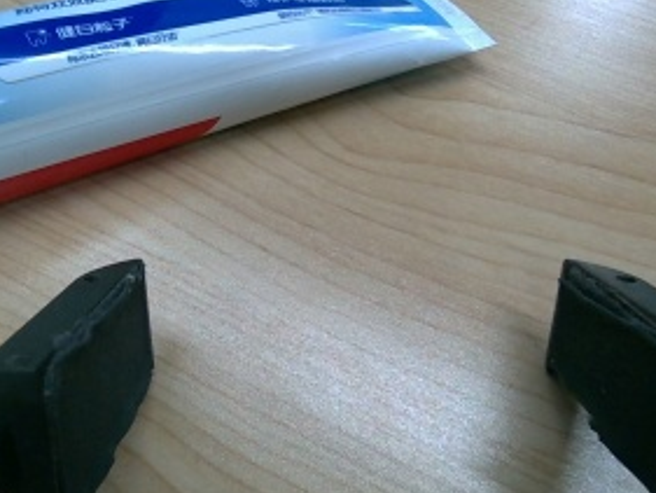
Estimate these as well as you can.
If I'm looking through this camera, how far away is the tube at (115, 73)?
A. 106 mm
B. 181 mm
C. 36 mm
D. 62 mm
A.
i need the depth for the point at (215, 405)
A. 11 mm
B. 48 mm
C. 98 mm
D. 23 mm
C.
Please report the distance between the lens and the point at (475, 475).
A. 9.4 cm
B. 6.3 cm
A.
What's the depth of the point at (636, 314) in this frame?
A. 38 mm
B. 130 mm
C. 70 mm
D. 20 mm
C.
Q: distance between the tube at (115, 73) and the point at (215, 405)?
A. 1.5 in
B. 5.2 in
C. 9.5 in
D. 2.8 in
D.
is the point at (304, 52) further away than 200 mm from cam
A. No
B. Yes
A.
